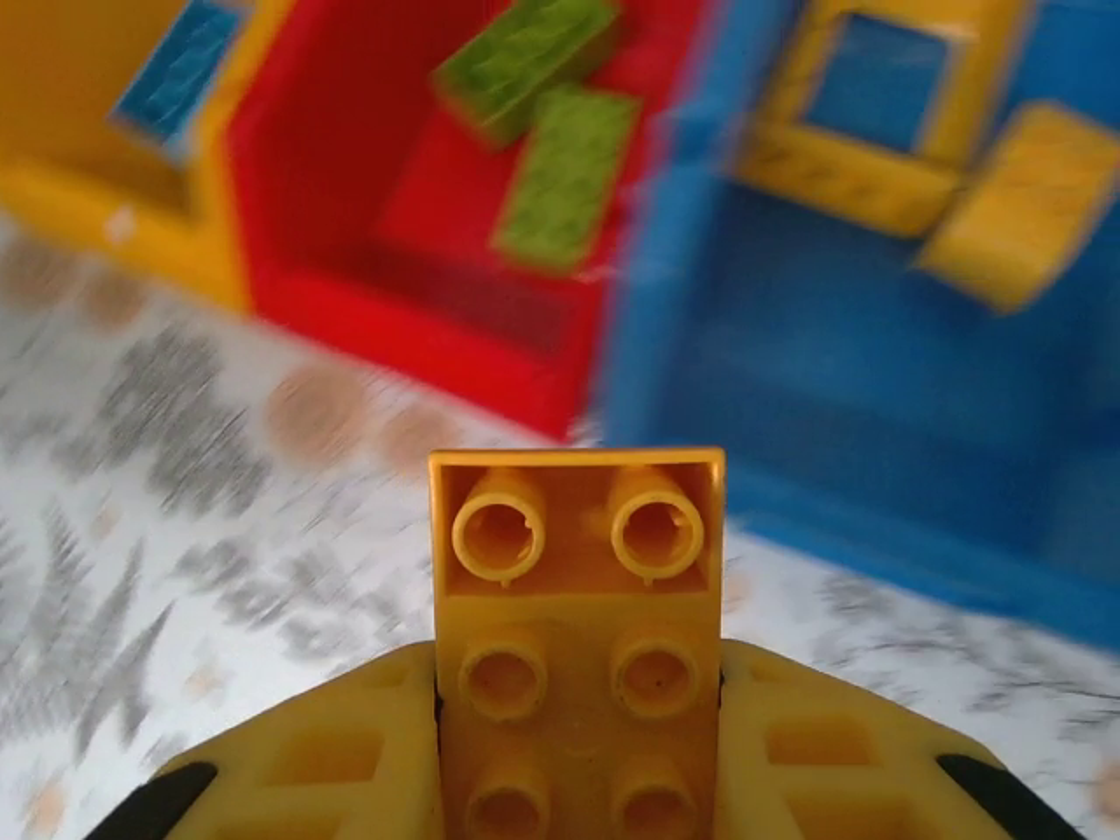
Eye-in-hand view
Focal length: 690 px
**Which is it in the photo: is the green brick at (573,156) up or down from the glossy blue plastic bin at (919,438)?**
Up

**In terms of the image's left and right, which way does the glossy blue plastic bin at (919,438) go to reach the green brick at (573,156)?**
Left

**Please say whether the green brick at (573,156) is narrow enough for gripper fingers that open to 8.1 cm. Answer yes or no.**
Yes

